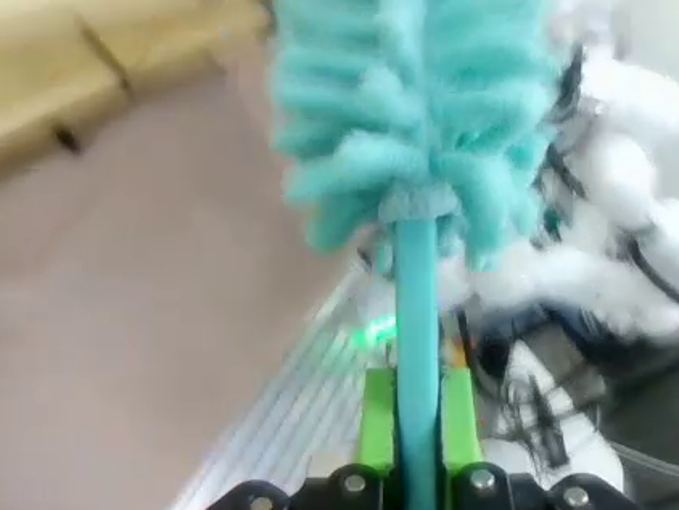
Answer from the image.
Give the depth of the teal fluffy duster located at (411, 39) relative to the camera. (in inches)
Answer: 4.6
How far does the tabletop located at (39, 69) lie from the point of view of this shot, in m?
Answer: 0.590
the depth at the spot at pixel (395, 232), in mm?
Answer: 129
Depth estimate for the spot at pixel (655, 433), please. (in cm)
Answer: 292.1
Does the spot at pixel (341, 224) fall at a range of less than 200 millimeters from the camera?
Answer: Yes
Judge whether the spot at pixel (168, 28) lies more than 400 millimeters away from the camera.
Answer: Yes
